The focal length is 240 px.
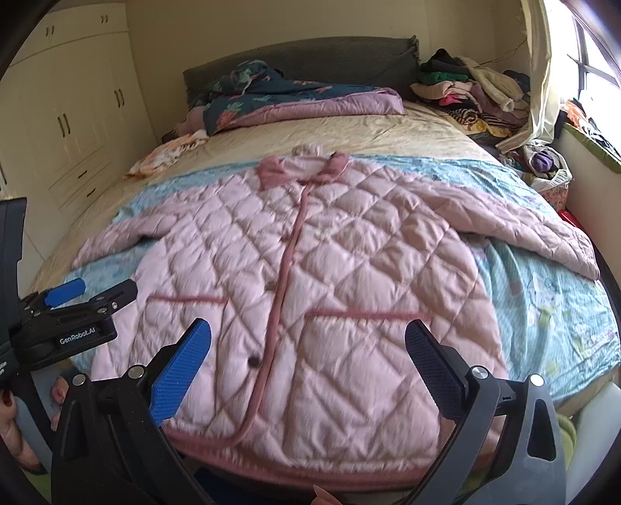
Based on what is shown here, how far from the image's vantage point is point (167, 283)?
0.323m

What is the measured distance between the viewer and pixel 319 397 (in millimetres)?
191

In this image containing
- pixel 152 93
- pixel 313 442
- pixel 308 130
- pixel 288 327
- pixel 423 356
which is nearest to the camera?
pixel 423 356

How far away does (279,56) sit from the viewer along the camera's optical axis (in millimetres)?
1506

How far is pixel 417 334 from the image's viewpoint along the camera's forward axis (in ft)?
0.316

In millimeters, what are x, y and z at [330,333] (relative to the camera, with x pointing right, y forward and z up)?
(23, 237, -80)

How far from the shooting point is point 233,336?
24.8 centimetres

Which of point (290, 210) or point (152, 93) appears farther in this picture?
point (152, 93)

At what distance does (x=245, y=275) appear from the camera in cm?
31.3

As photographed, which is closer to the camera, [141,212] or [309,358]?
[309,358]

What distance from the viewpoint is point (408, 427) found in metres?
0.157

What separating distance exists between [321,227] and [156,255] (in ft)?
0.992

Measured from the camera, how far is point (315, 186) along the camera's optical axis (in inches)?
19.90

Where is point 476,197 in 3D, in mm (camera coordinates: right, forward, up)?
(335, 382, 115)

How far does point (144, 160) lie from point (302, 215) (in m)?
1.236

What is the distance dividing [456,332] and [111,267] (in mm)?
658

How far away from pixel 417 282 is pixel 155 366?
27.6 centimetres

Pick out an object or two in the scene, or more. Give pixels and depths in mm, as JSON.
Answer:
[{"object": "button placket", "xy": [283, 280], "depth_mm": 301}]
